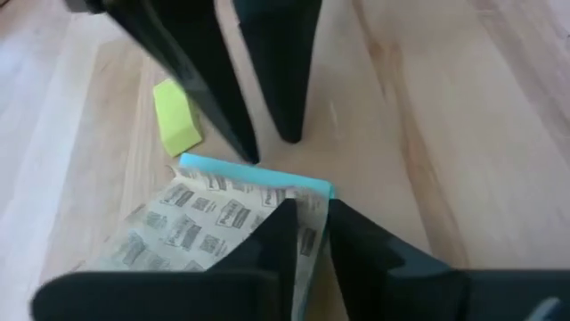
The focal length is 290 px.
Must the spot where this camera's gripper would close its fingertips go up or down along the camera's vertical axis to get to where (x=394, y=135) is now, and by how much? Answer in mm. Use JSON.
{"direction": "up", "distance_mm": 29}

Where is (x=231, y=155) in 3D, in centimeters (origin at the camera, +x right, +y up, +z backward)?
(-2.6, 0.4, -13.4)

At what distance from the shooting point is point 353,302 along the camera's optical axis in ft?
0.26

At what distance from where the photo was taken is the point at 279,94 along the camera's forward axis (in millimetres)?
112

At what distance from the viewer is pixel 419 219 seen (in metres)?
0.10

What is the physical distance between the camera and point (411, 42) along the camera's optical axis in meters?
0.12

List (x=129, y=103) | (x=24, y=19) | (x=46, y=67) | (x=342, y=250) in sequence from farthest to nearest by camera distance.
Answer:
1. (x=24, y=19)
2. (x=46, y=67)
3. (x=129, y=103)
4. (x=342, y=250)

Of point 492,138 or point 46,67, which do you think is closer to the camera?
point 492,138

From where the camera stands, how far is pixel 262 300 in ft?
0.14

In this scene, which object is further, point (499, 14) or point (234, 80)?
point (499, 14)

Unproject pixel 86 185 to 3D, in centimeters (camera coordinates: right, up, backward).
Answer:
(-11.2, -1.2, -15.9)

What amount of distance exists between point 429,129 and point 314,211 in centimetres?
5.2

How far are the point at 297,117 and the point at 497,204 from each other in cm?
7.5

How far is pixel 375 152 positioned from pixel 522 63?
6.2 cm

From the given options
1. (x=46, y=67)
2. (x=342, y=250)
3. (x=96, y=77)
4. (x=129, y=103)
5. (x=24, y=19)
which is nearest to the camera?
(x=342, y=250)

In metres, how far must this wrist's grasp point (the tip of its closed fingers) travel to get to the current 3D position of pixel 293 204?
0.01

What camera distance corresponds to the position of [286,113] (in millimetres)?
116

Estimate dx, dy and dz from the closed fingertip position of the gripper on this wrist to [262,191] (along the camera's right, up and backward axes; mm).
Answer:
(-20, 8, -6)

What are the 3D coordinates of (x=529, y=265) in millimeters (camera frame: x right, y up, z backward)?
(70, -29, -83)

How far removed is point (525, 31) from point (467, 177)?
6.4 centimetres

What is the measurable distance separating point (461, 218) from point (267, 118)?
3.43 inches

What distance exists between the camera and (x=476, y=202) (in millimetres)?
93

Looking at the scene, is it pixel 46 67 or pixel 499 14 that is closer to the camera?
pixel 499 14

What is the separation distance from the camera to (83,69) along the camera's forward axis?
207mm

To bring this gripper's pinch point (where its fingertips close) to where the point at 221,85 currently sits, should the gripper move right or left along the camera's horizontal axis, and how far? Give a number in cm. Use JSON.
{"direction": "left", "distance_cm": 3.1}

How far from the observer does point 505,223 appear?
88mm

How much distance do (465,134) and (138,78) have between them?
0.592 feet
